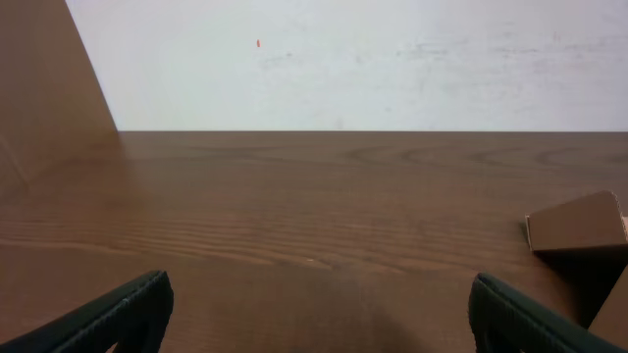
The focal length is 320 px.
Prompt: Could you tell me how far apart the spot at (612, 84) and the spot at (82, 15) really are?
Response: 35.6 inches

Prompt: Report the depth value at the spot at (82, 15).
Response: 22.6 inches

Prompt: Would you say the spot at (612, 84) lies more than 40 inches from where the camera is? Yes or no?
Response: No

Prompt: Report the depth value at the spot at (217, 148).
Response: 23.1 inches

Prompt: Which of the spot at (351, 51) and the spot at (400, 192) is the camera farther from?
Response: The spot at (351, 51)

